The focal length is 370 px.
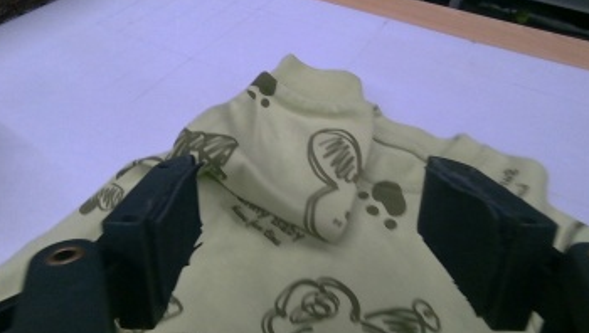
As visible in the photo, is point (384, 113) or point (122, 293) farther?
point (384, 113)

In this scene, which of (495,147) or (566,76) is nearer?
(495,147)

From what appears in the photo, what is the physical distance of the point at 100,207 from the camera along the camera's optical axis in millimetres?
195

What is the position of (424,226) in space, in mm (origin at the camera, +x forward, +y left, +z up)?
(96, -34, -15)

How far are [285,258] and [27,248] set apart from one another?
13.2cm

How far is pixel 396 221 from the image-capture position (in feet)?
0.650

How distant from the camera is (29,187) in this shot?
21.5cm

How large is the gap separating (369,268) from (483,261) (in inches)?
4.33

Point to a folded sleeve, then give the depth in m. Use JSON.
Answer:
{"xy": [307, 177], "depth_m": 0.199}

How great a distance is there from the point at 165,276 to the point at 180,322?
10.1cm

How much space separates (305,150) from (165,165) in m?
0.128

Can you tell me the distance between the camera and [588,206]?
0.701ft

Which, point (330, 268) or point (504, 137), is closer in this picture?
point (330, 268)

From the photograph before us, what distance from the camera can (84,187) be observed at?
0.707 feet

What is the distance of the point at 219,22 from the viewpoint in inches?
13.73

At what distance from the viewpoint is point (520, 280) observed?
2.76 inches

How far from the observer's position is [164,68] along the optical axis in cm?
29.8

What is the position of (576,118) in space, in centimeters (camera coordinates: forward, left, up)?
(26.4, -19.8, 3.4)
